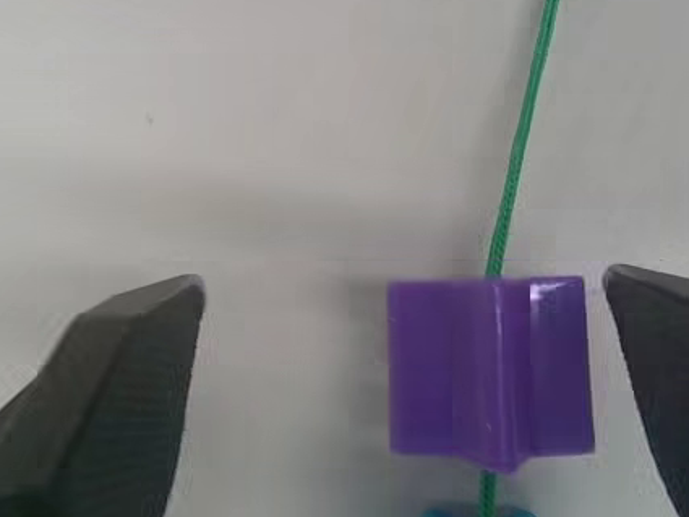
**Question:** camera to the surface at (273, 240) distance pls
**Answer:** 12.0 centimeters

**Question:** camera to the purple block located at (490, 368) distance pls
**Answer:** 8.9 centimeters

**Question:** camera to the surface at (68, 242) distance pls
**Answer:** 12.3 centimeters

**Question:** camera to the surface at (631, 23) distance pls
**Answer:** 11.4 centimeters

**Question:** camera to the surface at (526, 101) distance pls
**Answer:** 11.6 centimeters

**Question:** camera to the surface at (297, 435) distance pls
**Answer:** 11.5 centimeters

